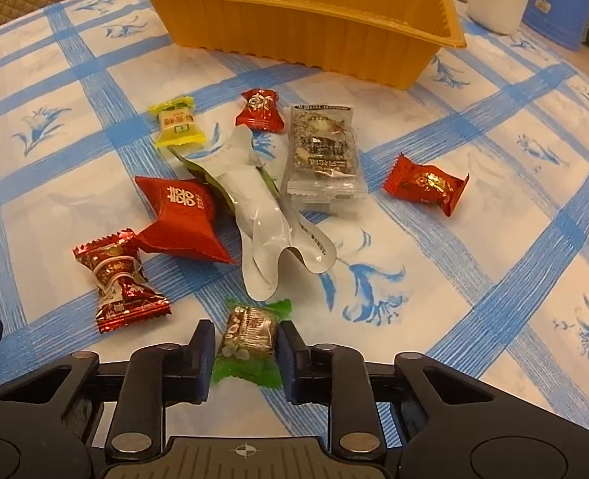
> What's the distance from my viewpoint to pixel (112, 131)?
About 245 millimeters.
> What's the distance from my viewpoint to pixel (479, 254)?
About 212 millimeters.
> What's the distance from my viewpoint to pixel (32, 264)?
About 181 millimeters.
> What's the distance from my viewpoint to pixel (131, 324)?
About 170 millimeters.
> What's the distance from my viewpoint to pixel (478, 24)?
About 434 millimeters.
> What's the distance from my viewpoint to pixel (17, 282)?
About 174 millimeters.
